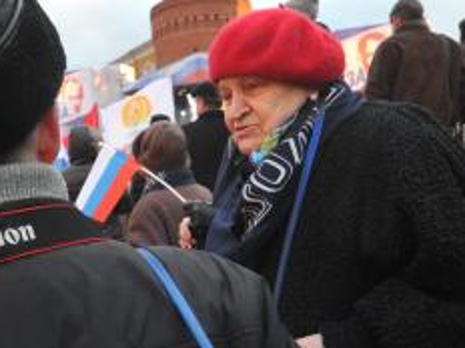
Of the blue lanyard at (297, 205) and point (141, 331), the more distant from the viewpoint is the blue lanyard at (297, 205).
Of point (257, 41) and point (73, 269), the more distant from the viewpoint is point (257, 41).
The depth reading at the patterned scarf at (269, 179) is 5 feet.
